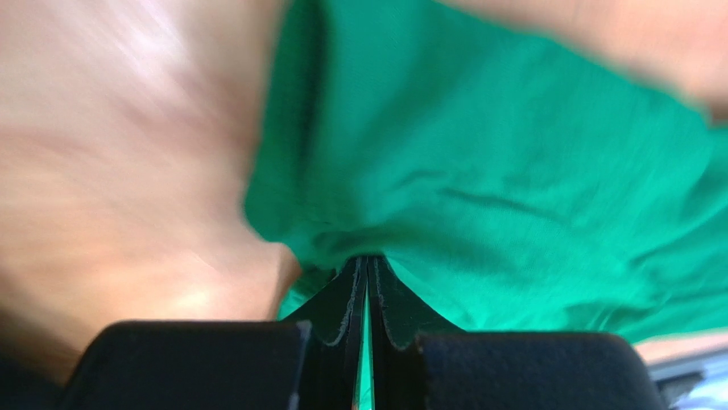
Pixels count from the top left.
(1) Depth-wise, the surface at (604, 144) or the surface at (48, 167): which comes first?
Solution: The surface at (48, 167) is nearer the lens.
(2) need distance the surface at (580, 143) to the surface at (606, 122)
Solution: They're about 1.2cm apart.
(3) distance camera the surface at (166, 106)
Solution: I'd say 10.6cm.
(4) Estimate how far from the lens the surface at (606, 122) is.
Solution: It's about 14.8cm away.
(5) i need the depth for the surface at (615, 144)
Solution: It's about 15.6cm away.
